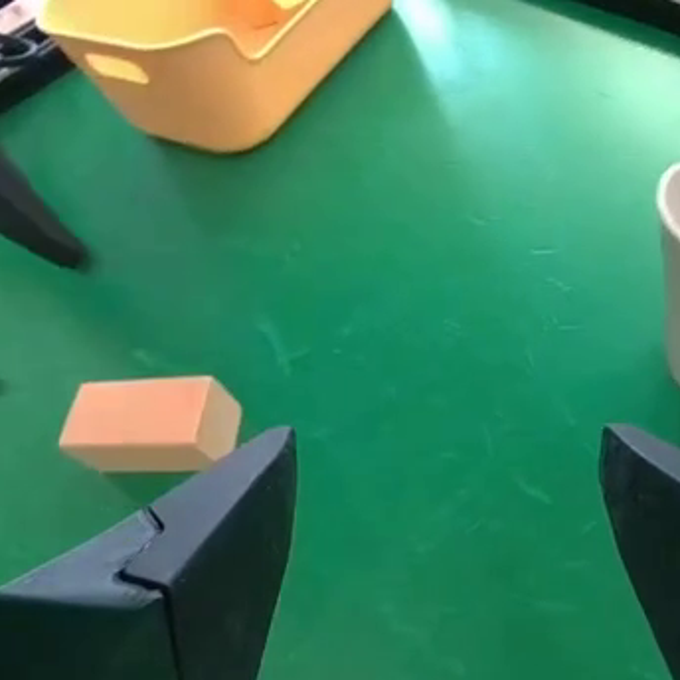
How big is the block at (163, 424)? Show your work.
Real size ~ 6.7 cm
Opposite edges: (66, 424), (238, 424)
Size in pixels = 238 - 66 = 172 px
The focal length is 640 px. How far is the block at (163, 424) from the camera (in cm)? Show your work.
Distance from the camera = focal length * real size / size in pixels = 640 * 6.7 / 172 = 24.9 cm
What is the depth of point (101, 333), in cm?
31.7
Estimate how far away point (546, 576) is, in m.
0.208
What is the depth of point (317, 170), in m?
0.348
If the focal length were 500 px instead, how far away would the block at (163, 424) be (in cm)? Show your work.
Distance from the camera = focal length * real size / size in pixels = 500 * 6.7 / 172 = 19.5 cm
